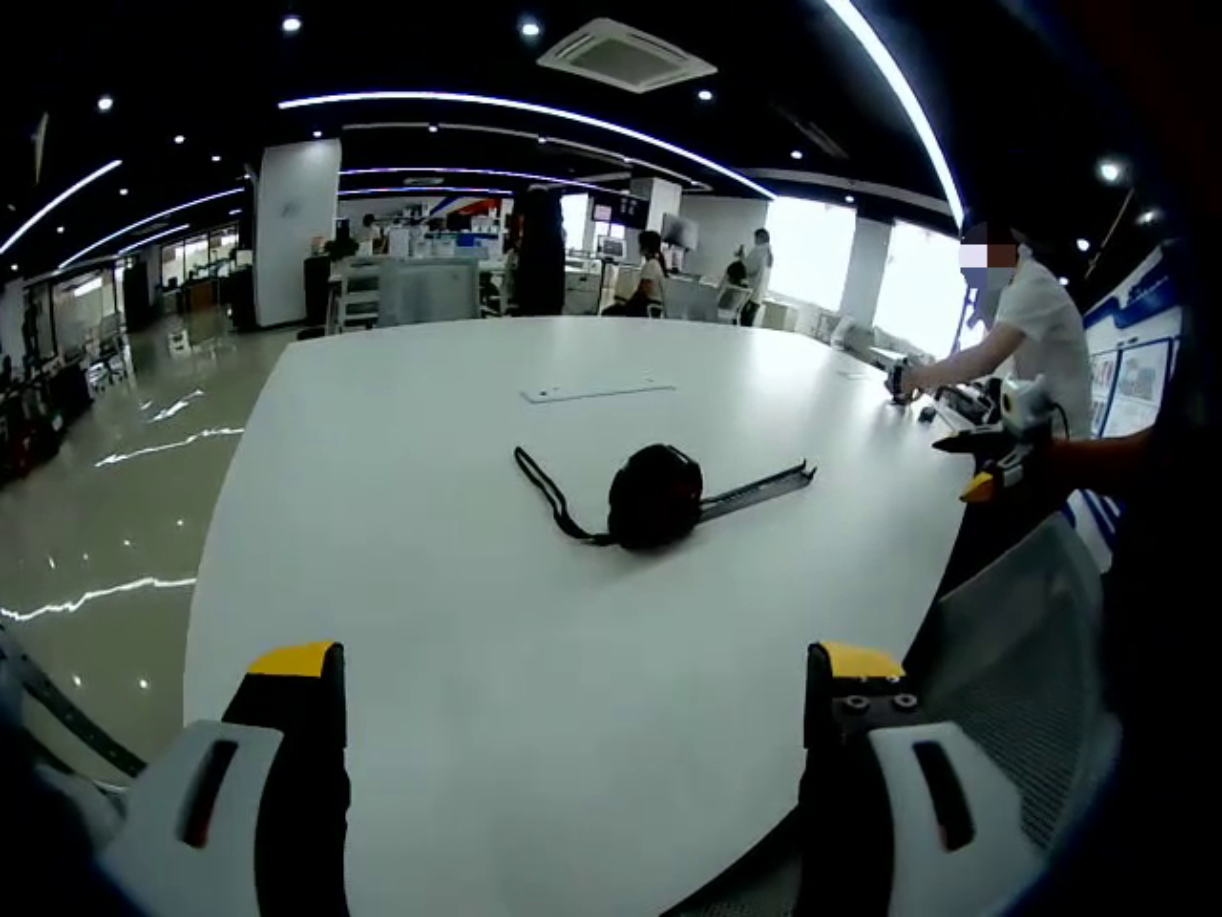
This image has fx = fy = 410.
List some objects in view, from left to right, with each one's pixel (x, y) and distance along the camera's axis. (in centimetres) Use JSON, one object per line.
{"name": "gray mesh chair", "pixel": [434, 289], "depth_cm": 150.3}
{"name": "black tape measure", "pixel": [655, 499], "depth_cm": 32.9}
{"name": "white pillar", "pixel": [663, 195], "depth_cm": 606.2}
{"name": "white pillar", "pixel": [869, 247], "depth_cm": 373.5}

